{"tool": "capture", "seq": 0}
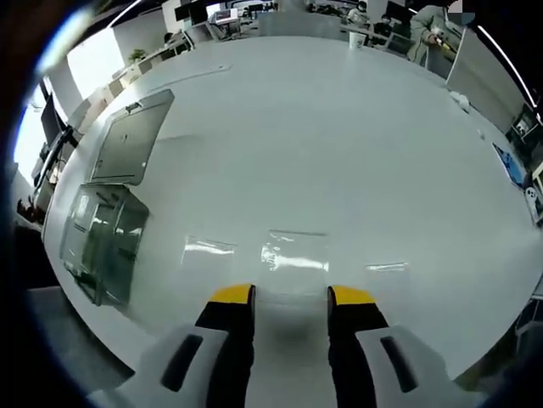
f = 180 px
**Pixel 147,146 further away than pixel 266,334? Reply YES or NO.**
YES

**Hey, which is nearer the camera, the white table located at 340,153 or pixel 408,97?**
The white table located at 340,153

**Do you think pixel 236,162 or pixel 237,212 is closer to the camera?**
Pixel 237,212

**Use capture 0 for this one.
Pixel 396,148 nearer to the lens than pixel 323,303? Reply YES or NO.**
NO

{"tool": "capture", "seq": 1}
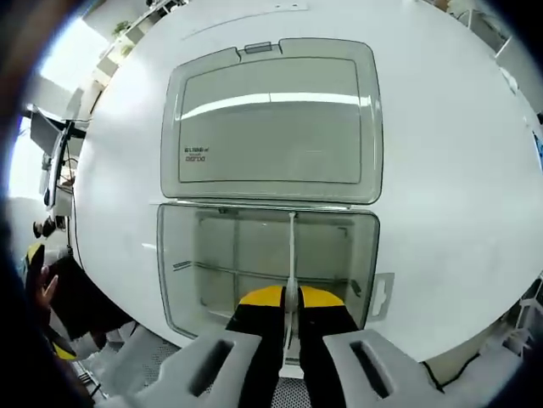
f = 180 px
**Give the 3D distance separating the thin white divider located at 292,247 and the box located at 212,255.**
Approximately 7.7 centimetres

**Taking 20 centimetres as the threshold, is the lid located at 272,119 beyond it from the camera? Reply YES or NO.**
NO

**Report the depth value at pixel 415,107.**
Approximately 14.0 centimetres

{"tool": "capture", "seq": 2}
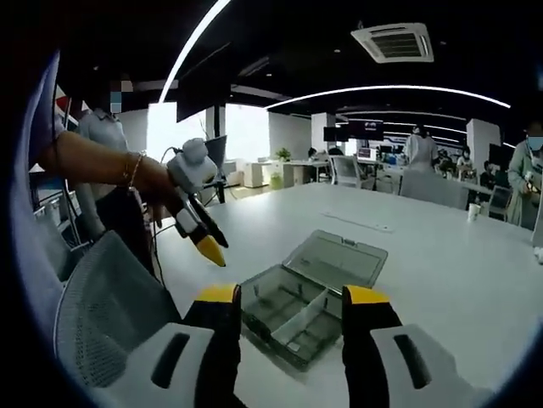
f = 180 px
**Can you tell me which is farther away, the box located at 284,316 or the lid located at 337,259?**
The lid

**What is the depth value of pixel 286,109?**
Approximately 514.1 centimetres

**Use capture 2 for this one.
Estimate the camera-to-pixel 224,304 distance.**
Approximately 7.9 centimetres

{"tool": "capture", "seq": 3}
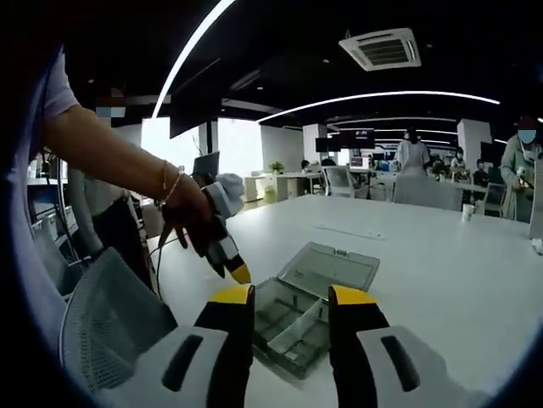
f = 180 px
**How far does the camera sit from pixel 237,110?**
Approximately 427.3 centimetres

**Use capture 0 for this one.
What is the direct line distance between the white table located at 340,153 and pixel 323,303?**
Approximately 14.9 centimetres

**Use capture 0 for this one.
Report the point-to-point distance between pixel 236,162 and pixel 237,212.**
Approximately 6.0 centimetres

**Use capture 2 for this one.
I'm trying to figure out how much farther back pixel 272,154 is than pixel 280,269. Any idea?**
Approximately 498.3 centimetres

